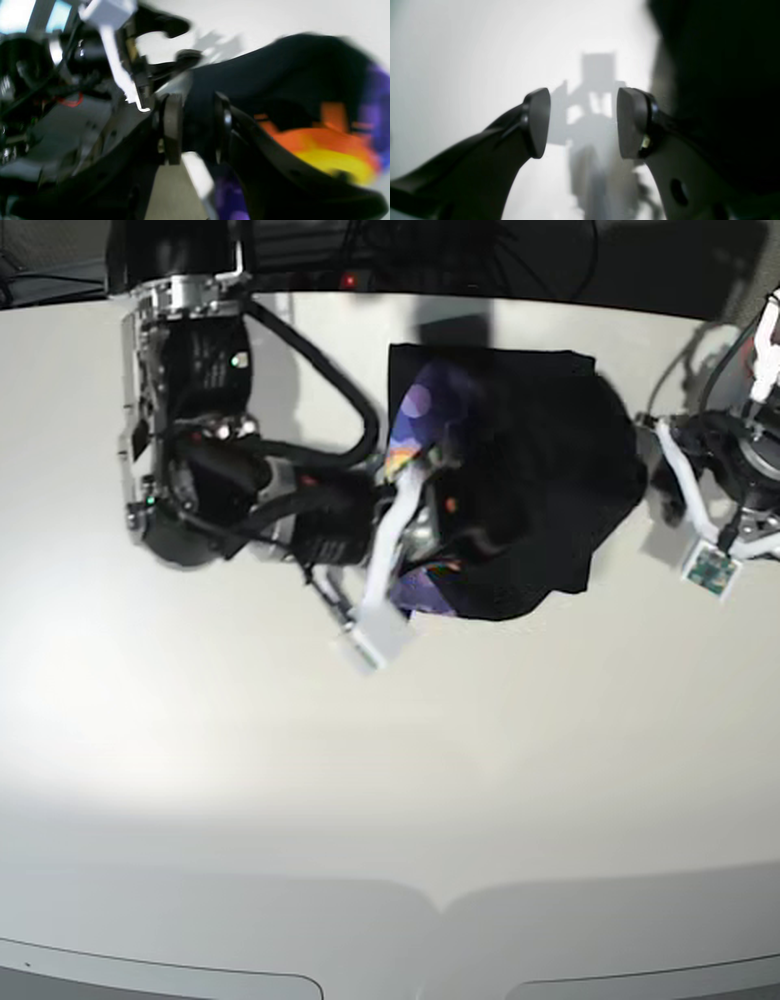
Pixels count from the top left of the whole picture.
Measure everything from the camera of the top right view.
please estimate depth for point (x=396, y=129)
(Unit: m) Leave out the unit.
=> 0.254
